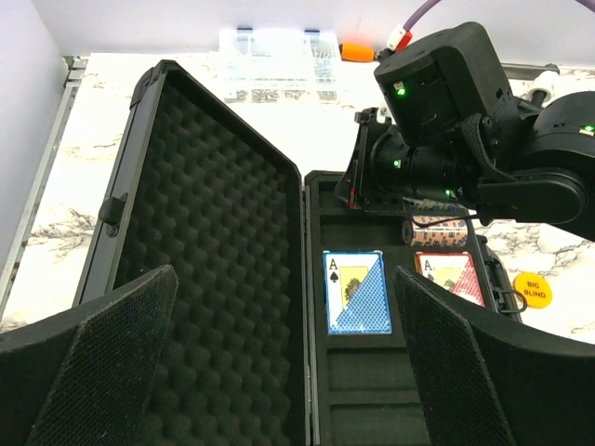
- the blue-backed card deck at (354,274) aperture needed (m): 0.067
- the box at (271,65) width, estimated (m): 0.195
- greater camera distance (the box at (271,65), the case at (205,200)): box
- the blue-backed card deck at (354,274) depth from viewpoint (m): 0.396
